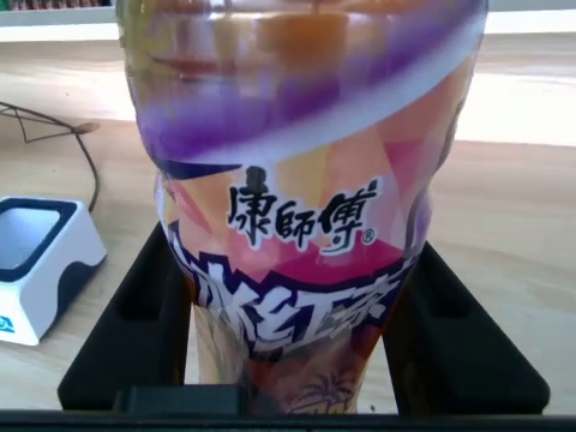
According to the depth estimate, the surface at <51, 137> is 61.1 cm from the camera.
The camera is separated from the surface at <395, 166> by 6.6 cm.
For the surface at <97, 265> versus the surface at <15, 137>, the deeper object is the surface at <15, 137>.
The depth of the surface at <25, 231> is 30.3 cm.
